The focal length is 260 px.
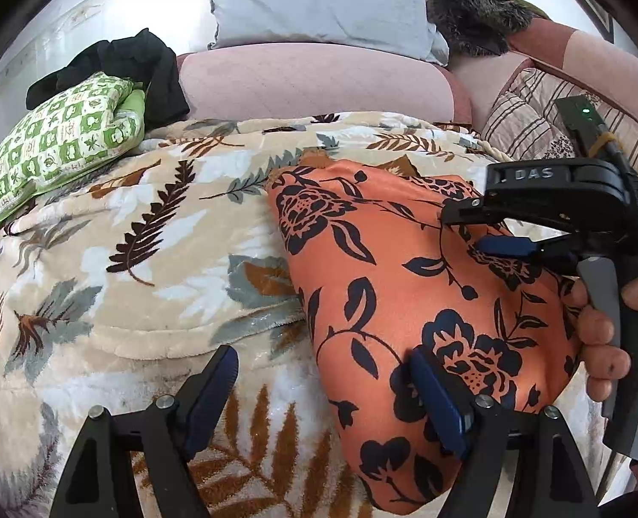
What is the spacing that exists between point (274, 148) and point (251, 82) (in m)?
0.21

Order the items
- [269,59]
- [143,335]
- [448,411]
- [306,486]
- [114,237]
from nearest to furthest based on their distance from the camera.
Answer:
[448,411], [306,486], [143,335], [114,237], [269,59]

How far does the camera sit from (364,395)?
0.322 feet

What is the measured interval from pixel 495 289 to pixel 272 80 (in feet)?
1.68

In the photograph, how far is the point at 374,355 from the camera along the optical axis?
4.21 inches

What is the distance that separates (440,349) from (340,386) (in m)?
0.05

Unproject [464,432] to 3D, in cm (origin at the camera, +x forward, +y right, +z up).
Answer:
(5.7, 4.5, -5.2)

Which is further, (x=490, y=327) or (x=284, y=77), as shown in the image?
(x=284, y=77)

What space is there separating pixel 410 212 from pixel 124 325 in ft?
0.77

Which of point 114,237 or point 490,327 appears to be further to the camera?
point 114,237

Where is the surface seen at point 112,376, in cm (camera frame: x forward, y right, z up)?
(12.5, -14.4, -7.7)

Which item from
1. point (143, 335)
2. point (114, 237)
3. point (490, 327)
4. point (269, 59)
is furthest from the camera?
point (269, 59)

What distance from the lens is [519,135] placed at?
439 millimetres

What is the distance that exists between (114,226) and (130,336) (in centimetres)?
17.9

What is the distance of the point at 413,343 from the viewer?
0.367 feet

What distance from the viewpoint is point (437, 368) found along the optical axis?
0.287 feet

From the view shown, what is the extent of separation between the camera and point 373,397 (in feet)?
0.32

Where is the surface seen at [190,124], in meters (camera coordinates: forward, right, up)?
(0.412, -0.246, 0.263)

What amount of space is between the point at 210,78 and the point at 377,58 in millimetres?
369

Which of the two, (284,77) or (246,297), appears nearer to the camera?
(246,297)

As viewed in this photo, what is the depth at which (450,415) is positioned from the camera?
0.214 ft

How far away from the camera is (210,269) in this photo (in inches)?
8.18

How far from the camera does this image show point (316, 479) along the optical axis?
10.3 centimetres
